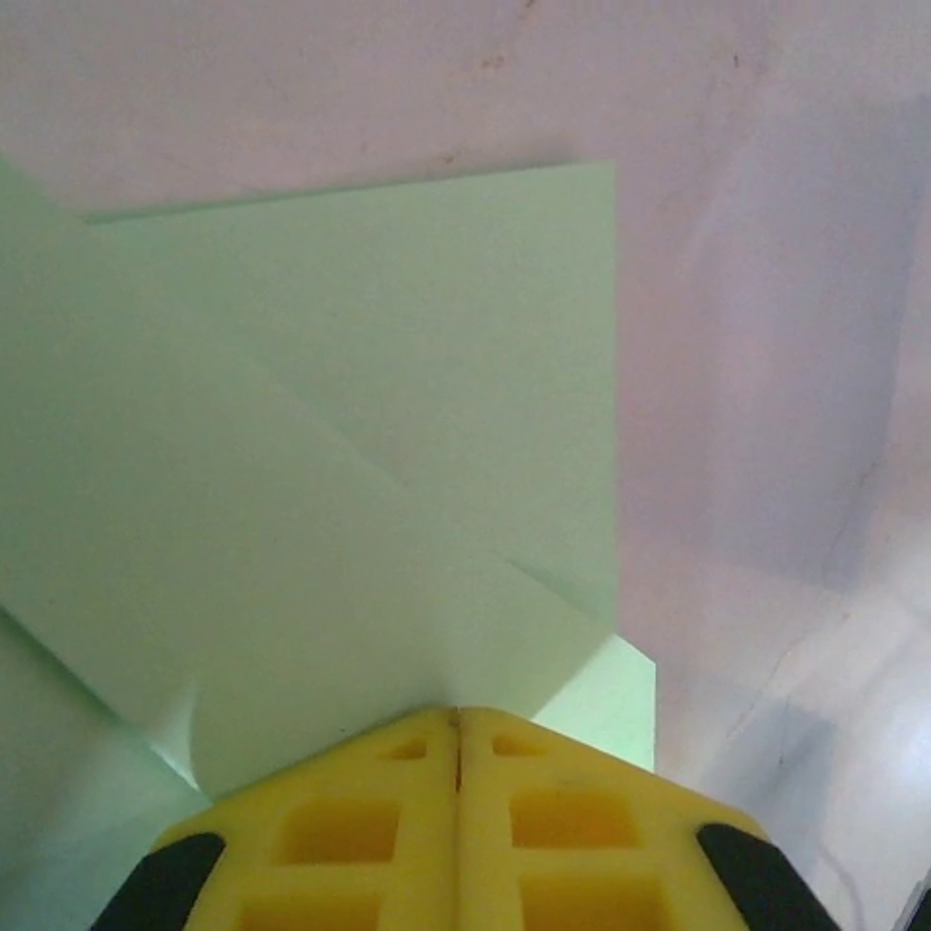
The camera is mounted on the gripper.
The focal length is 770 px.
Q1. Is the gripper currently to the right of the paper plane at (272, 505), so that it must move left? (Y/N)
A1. Y

